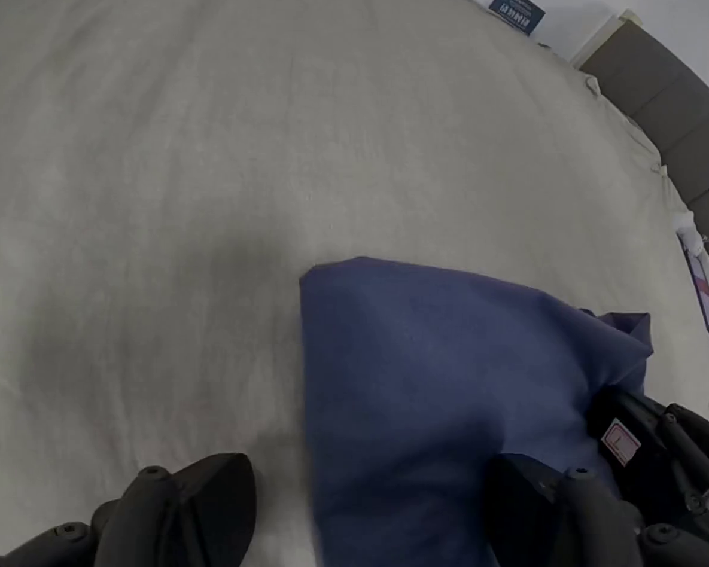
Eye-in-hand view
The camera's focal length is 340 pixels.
**Which is at less depth: the spot at pixel (122, 141) or the spot at pixel (96, 302)?
[A] the spot at pixel (122, 141)
[B] the spot at pixel (96, 302)**
B

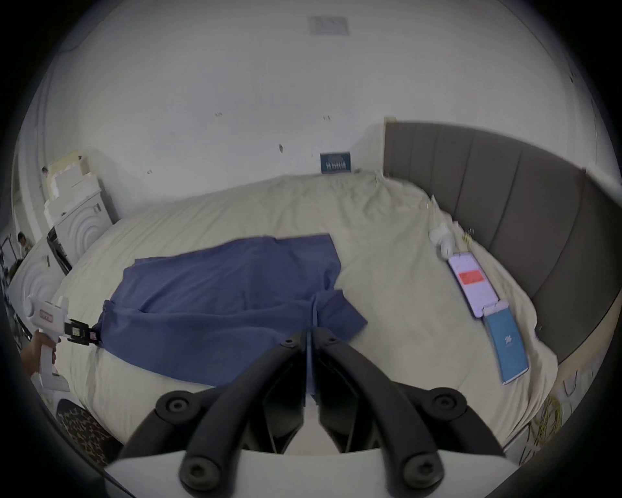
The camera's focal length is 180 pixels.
**Which is at less depth: the spot at pixel (379, 130) or the spot at pixel (359, 337)?
[A] the spot at pixel (359, 337)
[B] the spot at pixel (379, 130)**
A

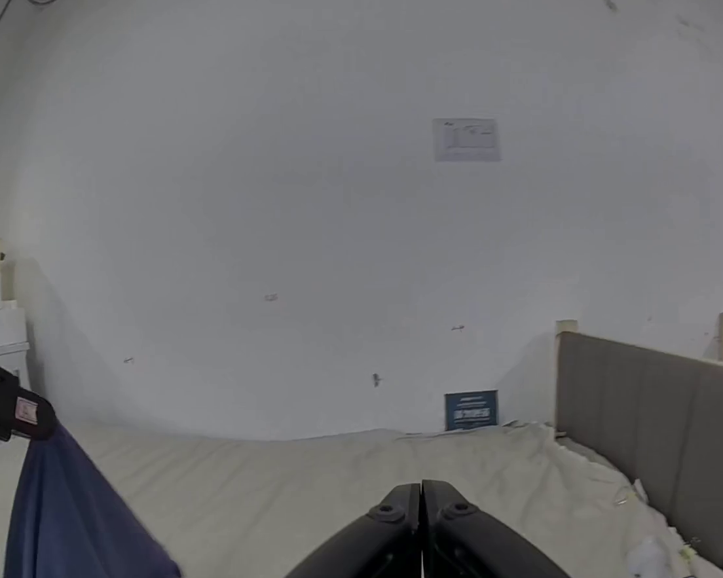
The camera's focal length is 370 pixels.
**Which is at less depth: the spot at pixel (627, 465) or the spot at pixel (640, 64)?
[A] the spot at pixel (627, 465)
[B] the spot at pixel (640, 64)**
A

